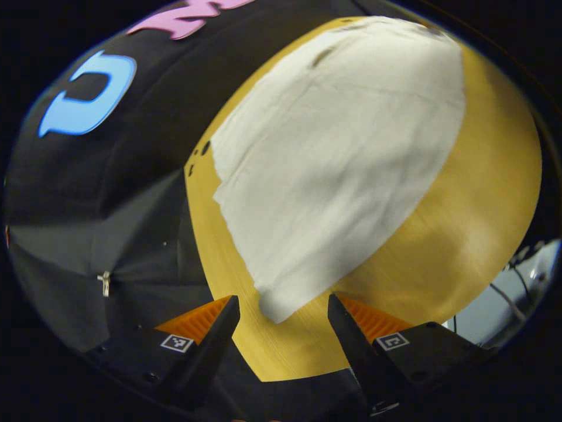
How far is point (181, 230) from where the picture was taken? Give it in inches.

Approximately 27.1 in.

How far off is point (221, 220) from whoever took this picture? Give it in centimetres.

About 32.8 cm from the camera.

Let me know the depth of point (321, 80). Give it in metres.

Approximately 0.230 m.

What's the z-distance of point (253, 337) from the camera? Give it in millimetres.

Roughly 203 mm.

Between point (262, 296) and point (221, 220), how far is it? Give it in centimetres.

Straight line: 17.7 cm.

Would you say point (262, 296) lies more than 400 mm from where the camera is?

No

